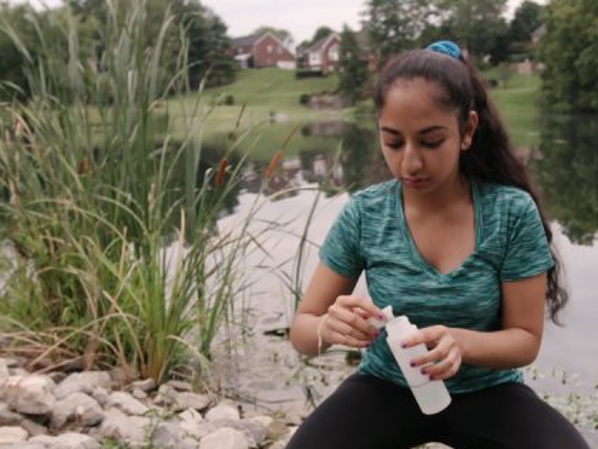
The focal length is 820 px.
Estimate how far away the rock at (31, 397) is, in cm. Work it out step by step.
Endpoints: (1, 395), (55, 395)
True size ~ 18.0 cm
Size in pixels = 55 - 1 = 54 px
Depth = focal length * true size / size in pixels = 820 * 18.0 / 54 = 273.3 cm
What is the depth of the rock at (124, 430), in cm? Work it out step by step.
Endpoints: (101, 422), (150, 435)
True size ~ 16.7 cm
Size in pixels = sqrt((150 - 101)**2 + (435 - 422)**2) = 51 px
Depth = focal length * true size / size in pixels = 820 * 16.7 / 51 = 268.5 cm
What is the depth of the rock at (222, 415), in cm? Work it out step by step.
Endpoints: (204, 415), (241, 415)
True size ~ 14.2 cm
Size in pixels = 241 - 204 = 37 px
Depth = focal length * true size / size in pixels = 820 * 14.2 / 37 = 314.7 cm
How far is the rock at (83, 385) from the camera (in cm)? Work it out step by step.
Endpoints: (55, 387), (112, 382)
True size ~ 21.7 cm
Size in pixels = sqrt((112 - 55)**2 + (387 - 382)**2) = 57 px
Depth = focal length * true size / size in pixels = 820 * 21.7 / 57 = 312.2 cm
